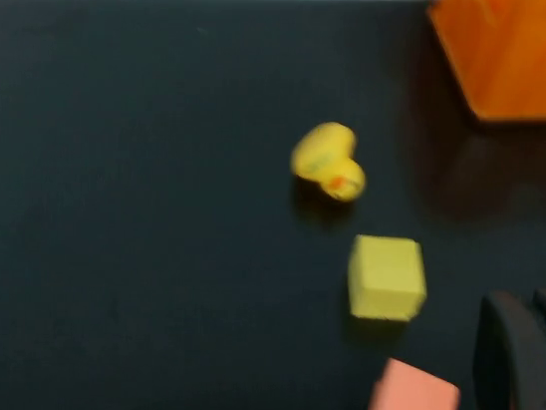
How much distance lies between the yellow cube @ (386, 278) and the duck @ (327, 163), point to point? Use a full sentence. The Euclidean distance from the yellow cube @ (386, 278) to the duck @ (327, 163) measures 9.6 cm.
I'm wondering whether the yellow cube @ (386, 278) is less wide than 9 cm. Yes
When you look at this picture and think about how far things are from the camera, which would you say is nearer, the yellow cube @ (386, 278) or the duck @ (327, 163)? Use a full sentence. Measured from the camera, the closer of the yellow cube @ (386, 278) and the duck @ (327, 163) is the yellow cube.
